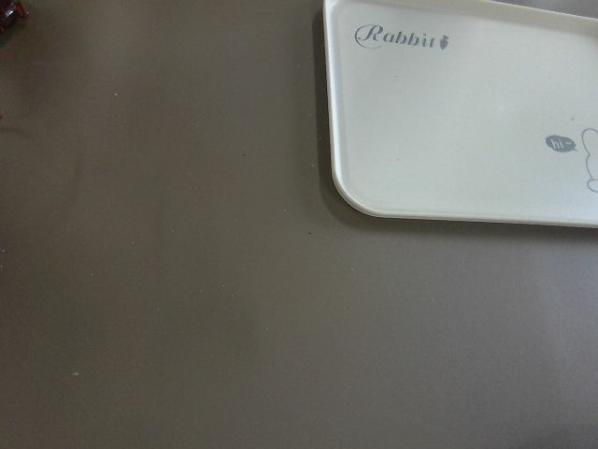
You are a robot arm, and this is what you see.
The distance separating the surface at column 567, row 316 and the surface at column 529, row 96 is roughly 7.5 in.
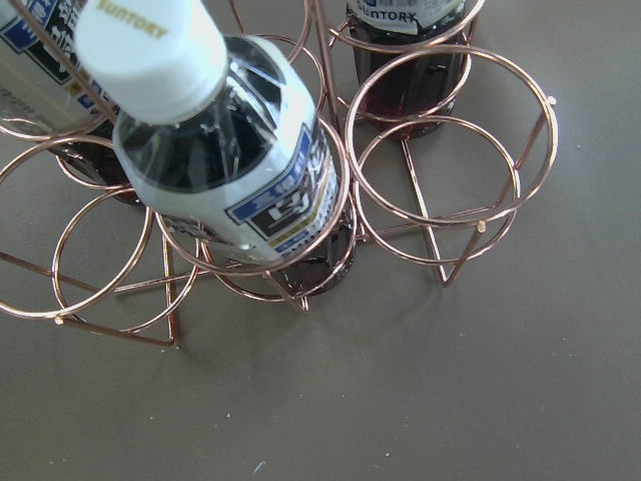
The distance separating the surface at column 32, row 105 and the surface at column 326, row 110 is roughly 7.6 in.
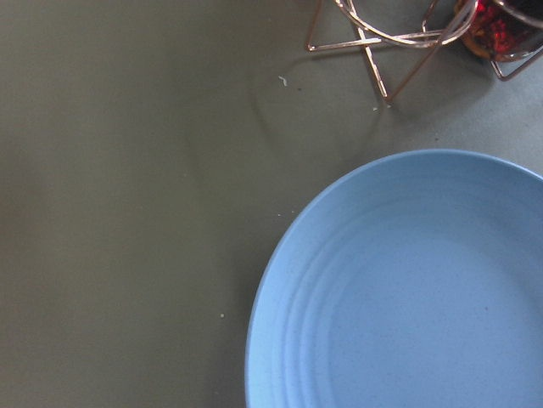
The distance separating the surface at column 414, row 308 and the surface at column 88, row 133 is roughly 8.3 in.
